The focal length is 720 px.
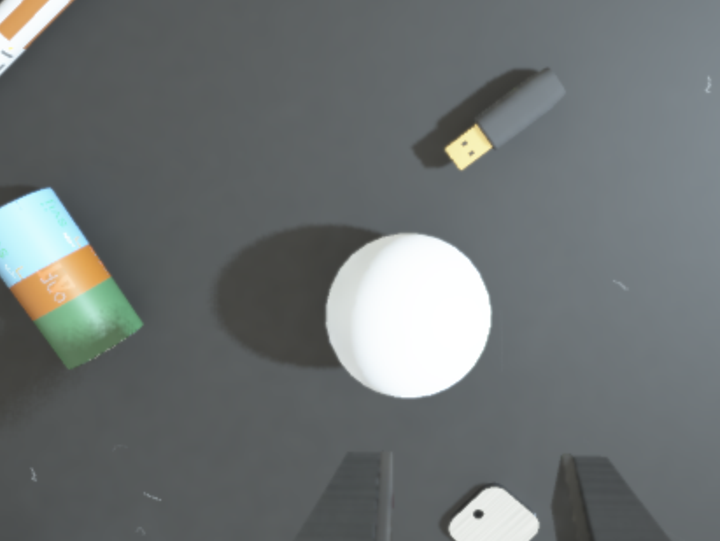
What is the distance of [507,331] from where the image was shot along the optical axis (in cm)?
23.7

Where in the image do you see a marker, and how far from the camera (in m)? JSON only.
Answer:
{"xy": [18, 20], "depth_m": 0.213}

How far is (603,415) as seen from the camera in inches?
9.53

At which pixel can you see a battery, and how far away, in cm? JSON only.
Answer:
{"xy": [56, 277], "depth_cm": 21.6}

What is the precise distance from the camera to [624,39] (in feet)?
0.70

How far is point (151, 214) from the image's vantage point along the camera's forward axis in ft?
0.77

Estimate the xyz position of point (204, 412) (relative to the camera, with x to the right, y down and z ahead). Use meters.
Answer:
(-0.054, 0.049, 0.250)

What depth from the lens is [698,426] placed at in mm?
241

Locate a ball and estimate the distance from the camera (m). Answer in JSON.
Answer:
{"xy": [407, 316], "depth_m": 0.188}

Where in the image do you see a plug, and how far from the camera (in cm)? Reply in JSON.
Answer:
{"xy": [507, 118], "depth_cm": 21.0}

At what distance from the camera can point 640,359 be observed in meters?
0.24

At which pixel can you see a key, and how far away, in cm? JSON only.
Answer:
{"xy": [501, 531], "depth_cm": 25.1}

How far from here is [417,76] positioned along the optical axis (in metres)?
0.22

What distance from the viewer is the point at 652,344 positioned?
0.23m
